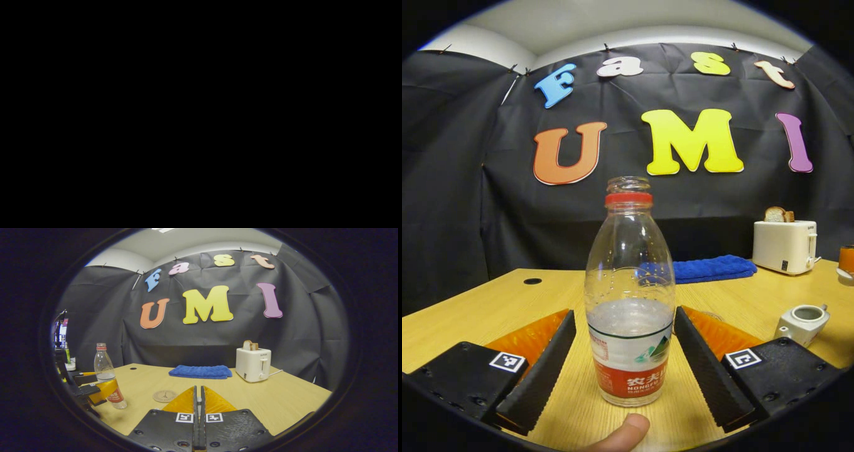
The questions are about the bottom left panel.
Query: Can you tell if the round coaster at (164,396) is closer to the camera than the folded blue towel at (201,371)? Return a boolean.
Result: True
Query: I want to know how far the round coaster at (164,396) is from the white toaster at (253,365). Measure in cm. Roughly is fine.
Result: 39 cm.
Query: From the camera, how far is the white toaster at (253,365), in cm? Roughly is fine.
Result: 40 cm.
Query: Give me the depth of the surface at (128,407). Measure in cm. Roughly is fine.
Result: 21 cm.
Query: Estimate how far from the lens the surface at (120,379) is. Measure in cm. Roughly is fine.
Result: 42 cm.
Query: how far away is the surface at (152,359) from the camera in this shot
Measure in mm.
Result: 829 mm.
